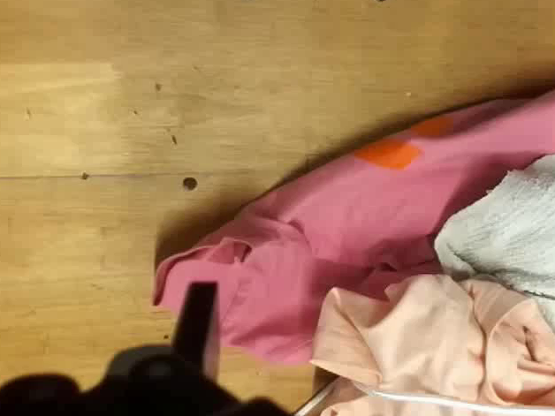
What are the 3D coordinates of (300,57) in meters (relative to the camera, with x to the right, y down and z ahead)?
(0.014, -0.094, 0.406)

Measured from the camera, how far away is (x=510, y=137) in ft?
1.367

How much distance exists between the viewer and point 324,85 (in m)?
0.416

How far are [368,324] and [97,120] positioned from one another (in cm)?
22.1

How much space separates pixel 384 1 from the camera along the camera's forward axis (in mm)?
394

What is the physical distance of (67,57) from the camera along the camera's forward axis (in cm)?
39.5

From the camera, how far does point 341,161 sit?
43.3 cm

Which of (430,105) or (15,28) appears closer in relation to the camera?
(15,28)

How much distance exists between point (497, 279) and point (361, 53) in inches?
7.09

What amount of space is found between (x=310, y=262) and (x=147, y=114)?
15.9 centimetres

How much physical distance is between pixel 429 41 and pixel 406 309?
0.171m

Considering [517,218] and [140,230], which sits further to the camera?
[140,230]

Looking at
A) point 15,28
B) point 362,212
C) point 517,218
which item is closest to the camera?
point 15,28

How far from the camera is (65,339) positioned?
494mm

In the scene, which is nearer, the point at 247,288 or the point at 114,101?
the point at 114,101

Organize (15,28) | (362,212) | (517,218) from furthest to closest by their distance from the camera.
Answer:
(362,212)
(517,218)
(15,28)

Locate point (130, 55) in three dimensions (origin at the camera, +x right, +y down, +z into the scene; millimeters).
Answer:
(-90, -94, 398)

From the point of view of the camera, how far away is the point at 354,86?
0.418m

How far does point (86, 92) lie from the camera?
1.333 ft

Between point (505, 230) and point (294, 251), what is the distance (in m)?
0.144

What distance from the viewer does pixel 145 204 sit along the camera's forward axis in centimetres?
44.7

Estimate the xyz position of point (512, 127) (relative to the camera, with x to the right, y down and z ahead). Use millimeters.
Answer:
(149, -51, 413)

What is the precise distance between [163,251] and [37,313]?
4.30 inches
